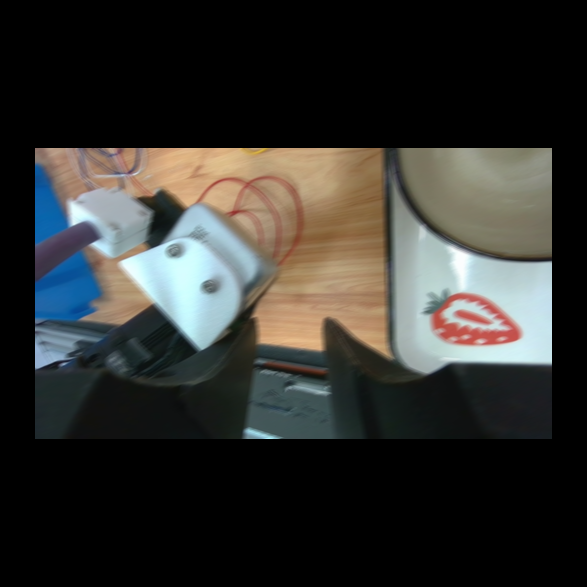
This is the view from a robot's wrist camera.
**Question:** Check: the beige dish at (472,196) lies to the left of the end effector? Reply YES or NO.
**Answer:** NO

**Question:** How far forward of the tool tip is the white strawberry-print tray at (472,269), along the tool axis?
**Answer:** 54 mm

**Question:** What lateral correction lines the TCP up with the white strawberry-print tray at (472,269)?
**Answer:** Right 136 mm

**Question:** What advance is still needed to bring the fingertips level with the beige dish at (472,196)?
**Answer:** 66 mm

